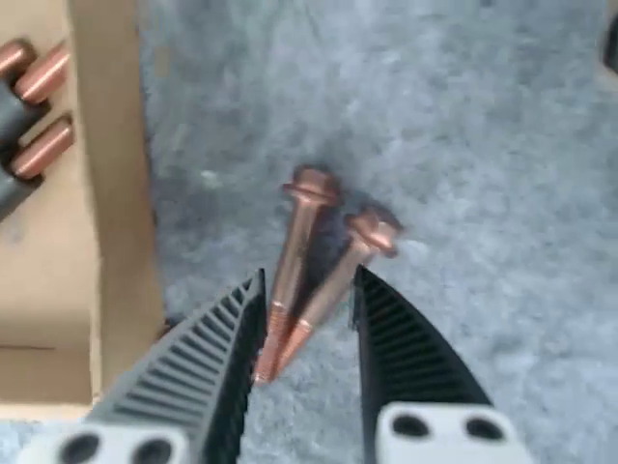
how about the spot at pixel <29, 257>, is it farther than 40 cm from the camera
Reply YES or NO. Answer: NO
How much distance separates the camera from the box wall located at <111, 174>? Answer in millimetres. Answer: approx. 132 mm
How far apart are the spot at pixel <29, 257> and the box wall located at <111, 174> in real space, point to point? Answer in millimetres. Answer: approx. 59 mm
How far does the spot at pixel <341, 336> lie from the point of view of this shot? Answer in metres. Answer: approx. 0.149 m
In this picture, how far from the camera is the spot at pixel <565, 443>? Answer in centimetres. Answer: approx. 15.1 cm
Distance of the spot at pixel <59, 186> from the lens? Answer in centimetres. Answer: approx. 15.4 cm
